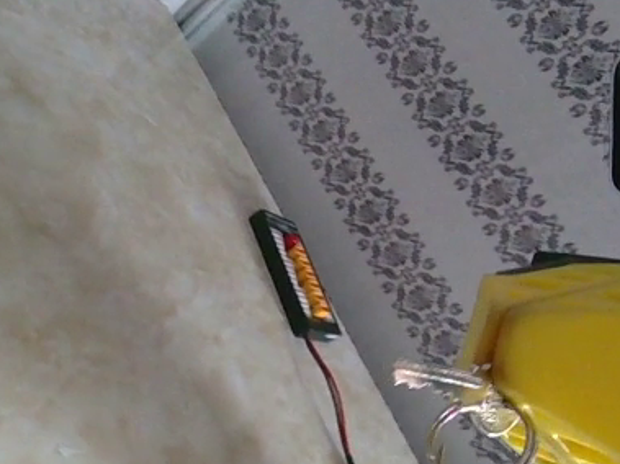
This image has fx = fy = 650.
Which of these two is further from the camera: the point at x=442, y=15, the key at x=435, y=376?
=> Probably the point at x=442, y=15.
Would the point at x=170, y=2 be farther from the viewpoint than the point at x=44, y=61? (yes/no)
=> yes
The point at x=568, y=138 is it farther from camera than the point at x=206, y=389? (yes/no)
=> yes
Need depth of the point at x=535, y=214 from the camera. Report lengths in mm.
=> Close to 728 millimeters.
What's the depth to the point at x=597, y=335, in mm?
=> Approximately 127 millimeters.
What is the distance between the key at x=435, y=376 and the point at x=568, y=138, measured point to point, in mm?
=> Somewhere around 645 millimeters.
